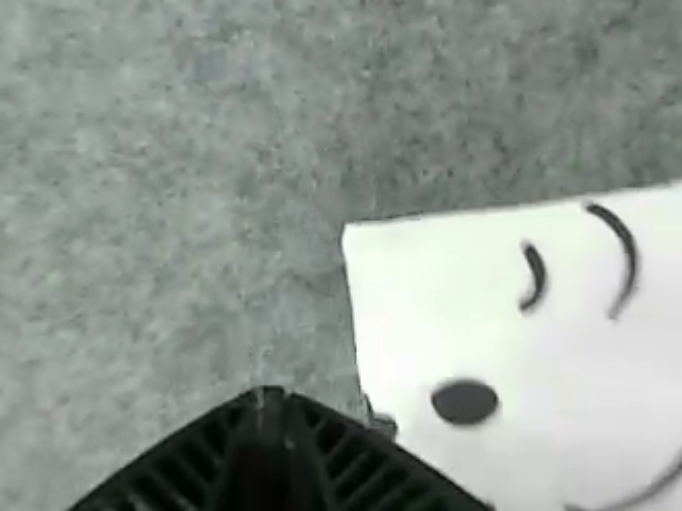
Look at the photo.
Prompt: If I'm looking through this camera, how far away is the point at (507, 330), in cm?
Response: about 16.8 cm

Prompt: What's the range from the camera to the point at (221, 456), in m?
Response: about 0.113 m

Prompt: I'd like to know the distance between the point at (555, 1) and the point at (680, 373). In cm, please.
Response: about 7.0 cm

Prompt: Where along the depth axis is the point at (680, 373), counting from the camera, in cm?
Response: about 16.7 cm

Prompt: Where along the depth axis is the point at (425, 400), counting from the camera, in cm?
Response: about 16.9 cm

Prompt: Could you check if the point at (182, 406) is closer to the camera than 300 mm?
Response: yes

